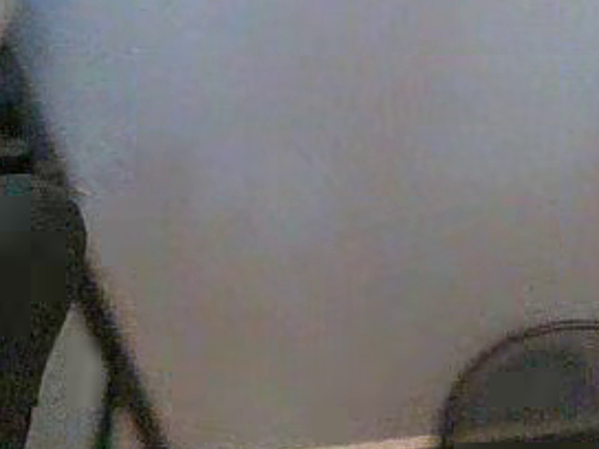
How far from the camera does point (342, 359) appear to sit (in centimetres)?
82.9

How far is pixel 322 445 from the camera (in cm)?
91.9

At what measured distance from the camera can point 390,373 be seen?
2.772ft

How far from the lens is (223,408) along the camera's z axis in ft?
2.867

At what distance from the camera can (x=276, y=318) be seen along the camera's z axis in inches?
31.08

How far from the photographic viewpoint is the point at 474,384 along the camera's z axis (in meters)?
0.829

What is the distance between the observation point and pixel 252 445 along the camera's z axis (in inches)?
36.13

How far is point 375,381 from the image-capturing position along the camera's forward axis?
0.852 metres
